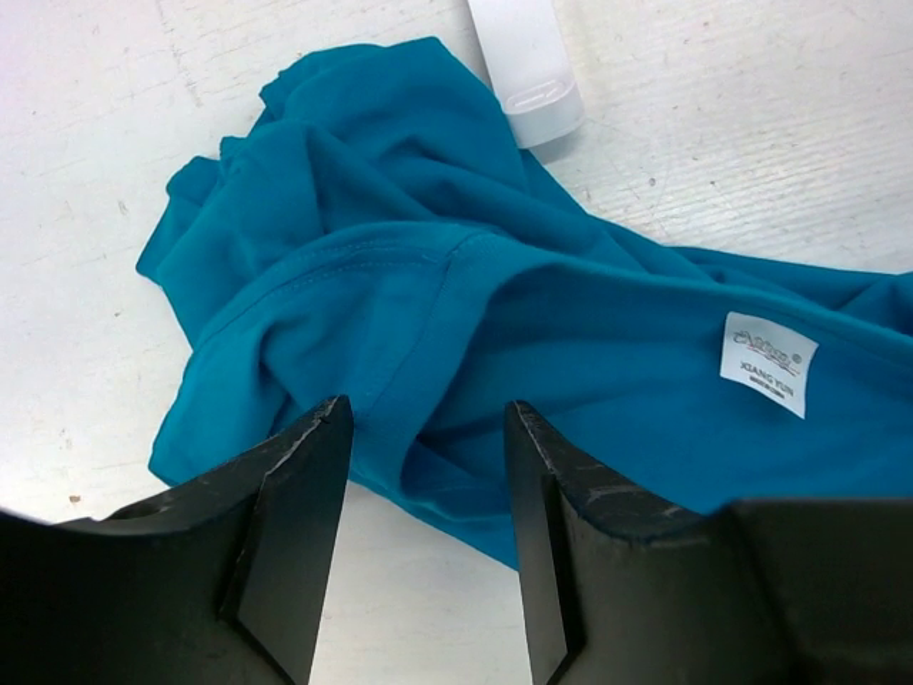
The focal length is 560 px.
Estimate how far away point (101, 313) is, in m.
0.278
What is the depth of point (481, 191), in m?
0.190
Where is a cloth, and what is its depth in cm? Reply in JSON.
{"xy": [373, 250], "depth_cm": 15.9}
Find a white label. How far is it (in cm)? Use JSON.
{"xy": [765, 356], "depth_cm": 15.5}
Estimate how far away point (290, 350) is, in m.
0.168
